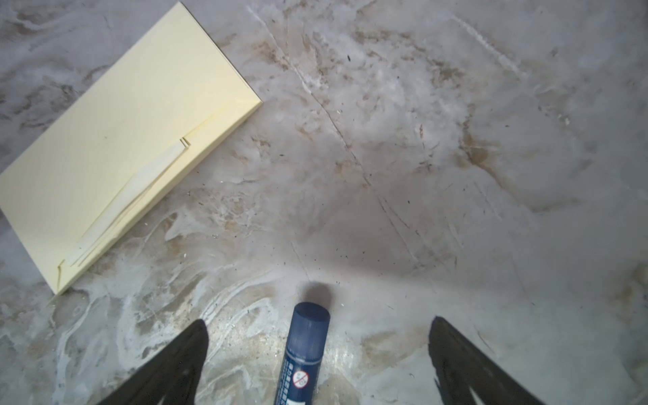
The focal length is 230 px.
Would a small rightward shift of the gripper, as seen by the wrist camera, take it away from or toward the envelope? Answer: away from
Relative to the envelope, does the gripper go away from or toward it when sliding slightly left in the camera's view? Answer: toward
